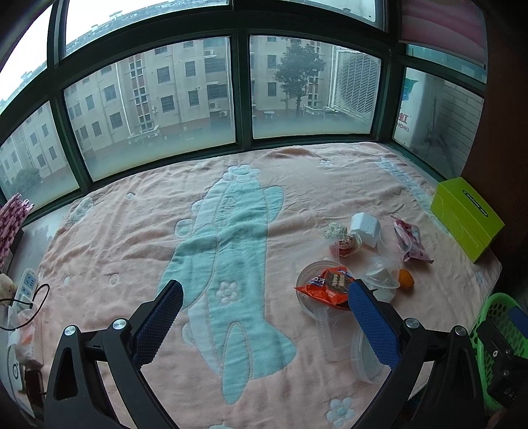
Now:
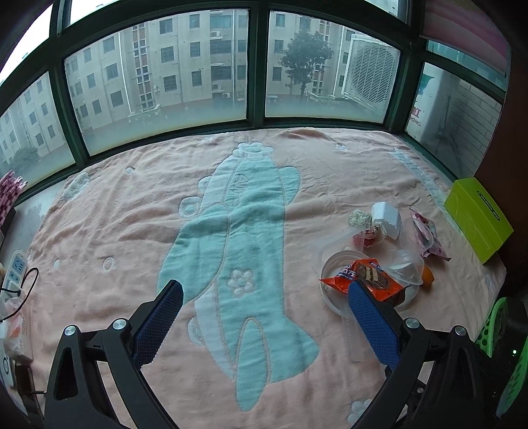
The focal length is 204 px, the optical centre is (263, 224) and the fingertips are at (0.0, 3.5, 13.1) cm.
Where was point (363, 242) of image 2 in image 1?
[339, 252]
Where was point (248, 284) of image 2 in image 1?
[234, 293]
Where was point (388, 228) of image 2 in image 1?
[365, 237]
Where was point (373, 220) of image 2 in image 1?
[349, 231]
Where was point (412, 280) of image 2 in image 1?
[387, 284]
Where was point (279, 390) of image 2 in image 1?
[260, 386]
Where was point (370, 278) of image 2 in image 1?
[336, 284]
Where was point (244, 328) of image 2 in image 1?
[229, 331]
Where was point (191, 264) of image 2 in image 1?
[185, 277]
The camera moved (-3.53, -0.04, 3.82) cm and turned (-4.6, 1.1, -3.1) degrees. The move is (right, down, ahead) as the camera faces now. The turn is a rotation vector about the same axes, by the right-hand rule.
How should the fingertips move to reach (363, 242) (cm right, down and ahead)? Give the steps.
Same point in image 1: (339, 252)
Lens distortion: too large to triangulate
Estimated depth ≈ 27.6 cm
Right of the camera ≈ 14.9 cm
Down from the camera ≈ 2.6 cm
From the fingertips = (right, down, depth) − fingertips = (14.9, 2.6, 27.6) − (0.0, 3.5, 13.1) = (14.9, -0.9, 14.5) cm
Between the fingers? no
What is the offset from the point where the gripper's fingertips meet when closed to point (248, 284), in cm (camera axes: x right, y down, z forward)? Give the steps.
Same point in image 1: (234, 293)
Lens distortion: too large to triangulate
Estimated depth ≈ 25.7 cm
Right of the camera ≈ -1.9 cm
Down from the camera ≈ 7.8 cm
From the fingertips = (right, down, depth) − fingertips = (-1.9, 7.8, 25.7) − (0.0, 3.5, 13.1) = (-1.9, 4.3, 12.6) cm
Between the fingers? no
